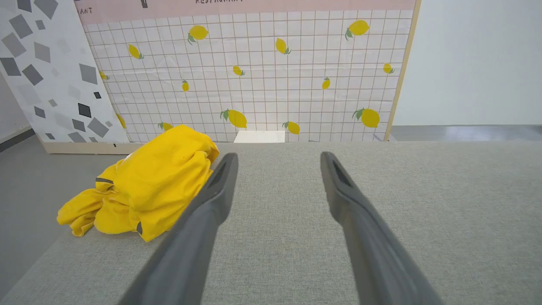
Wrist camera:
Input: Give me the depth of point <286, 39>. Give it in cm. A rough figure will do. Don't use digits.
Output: Seventy-five centimetres
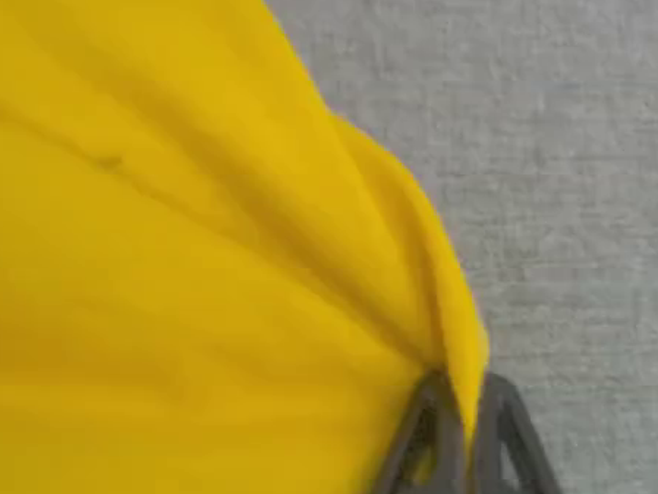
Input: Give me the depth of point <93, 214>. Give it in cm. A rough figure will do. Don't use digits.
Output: Ten centimetres
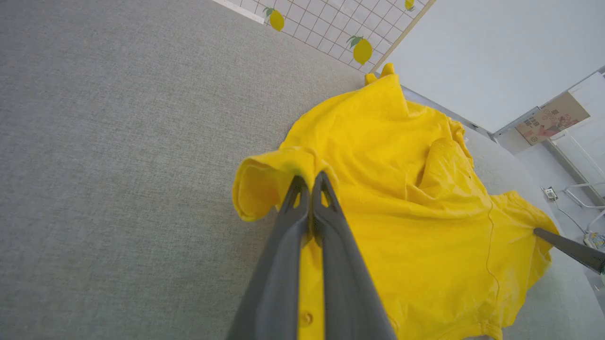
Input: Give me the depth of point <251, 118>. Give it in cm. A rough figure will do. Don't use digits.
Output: Twenty-two centimetres
